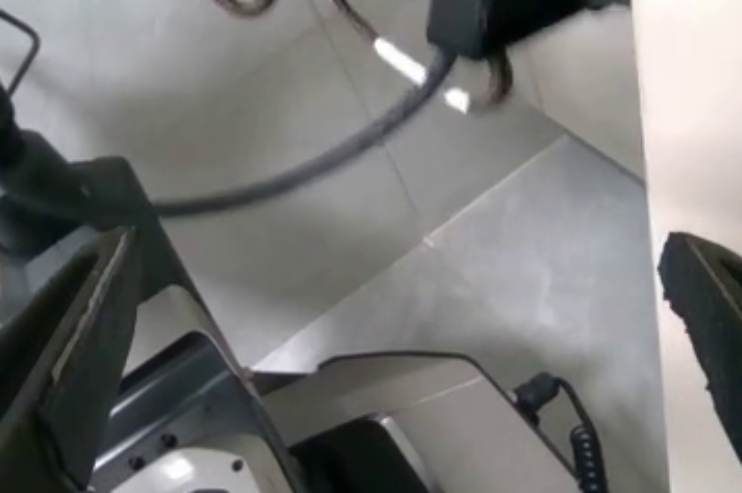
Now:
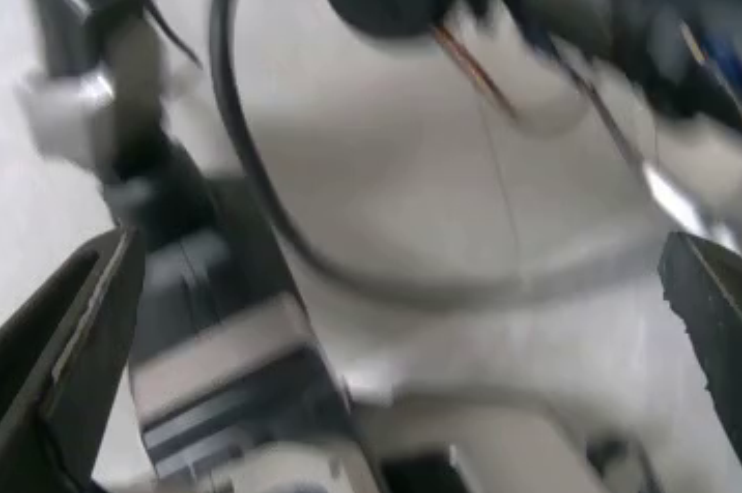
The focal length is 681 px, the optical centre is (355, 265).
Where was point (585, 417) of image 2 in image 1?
[522, 362]
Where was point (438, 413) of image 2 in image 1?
[359, 381]
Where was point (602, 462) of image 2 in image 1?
[535, 410]
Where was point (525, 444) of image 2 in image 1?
[453, 402]
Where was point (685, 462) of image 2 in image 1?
[623, 394]
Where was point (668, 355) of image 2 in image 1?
[597, 288]
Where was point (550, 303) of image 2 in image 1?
[477, 252]
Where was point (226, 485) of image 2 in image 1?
out of view
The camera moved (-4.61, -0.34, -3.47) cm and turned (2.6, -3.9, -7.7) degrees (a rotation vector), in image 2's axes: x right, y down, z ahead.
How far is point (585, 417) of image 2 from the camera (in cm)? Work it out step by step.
Same point in image 1: (522, 362)
Lens distortion: small
With the camera's turn undone = (522, 362) rotated by (-2.6, 3.9, 7.7) degrees = (556, 421)
Parallax in x = 556 − 585 = -29 px
Pixels from centre = 556 − 355 = 201 px
Depth = (focal length × move right − pixels from centre × move ahead) ÷ parallax = (681 × (-4.61) − 201 × (-3.47)) ÷ (-29) = (-3139.41 − (-697.47)) ÷ (-29) = -2441.94 ÷ (-29) = 84.2 cm
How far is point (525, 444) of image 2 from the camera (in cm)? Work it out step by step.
Same point in image 1: (453, 402)
Lens distortion: small
With the camera's turn undone = (453, 402) rotated by (-2.6, 3.9, 7.7) degrees = (480, 452)
Parallax in x = 480 − 525 = -45 px
Pixels from centre = 480 − 355 = 125 px
Depth = (focal length × move right − pixels from centre × move ahead) ÷ parallax = (681 × (-4.61) − 125 × (-3.47)) ÷ (-45) = (-3139.41 − (-433.75)) ÷ (-45) = -2705.66 ÷ (-45) = 60.1 cm
